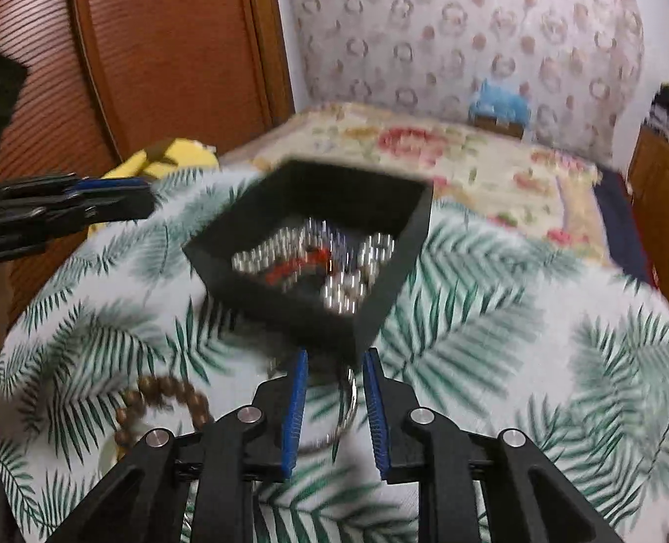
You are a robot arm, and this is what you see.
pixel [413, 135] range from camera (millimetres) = 1076
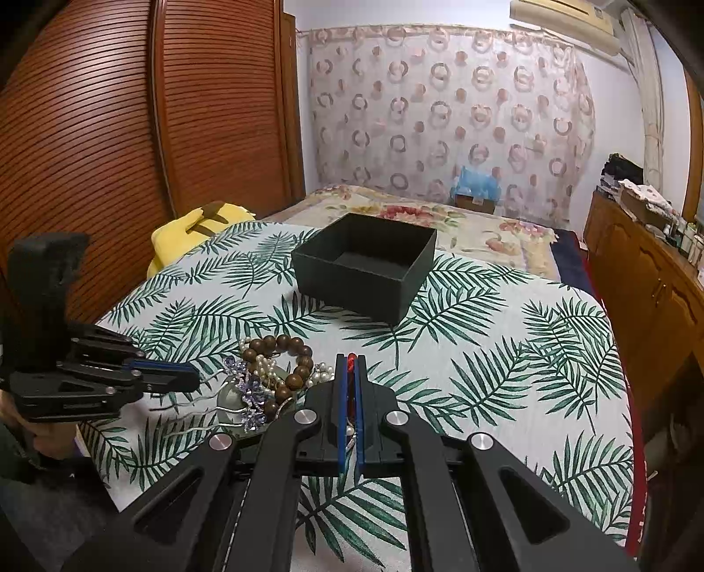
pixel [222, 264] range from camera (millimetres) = 393
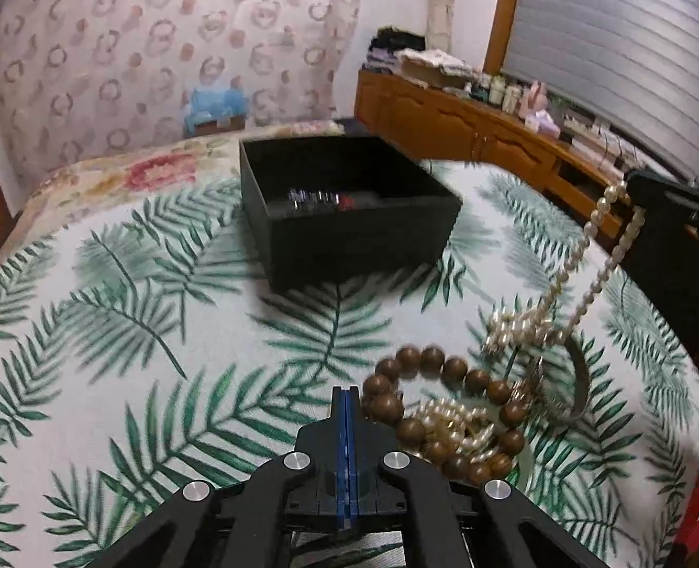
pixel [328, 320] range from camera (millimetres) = 186
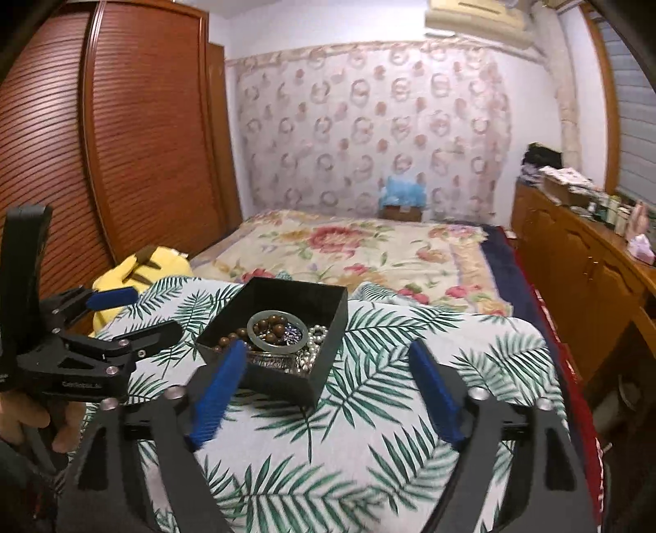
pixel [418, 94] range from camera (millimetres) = 1468
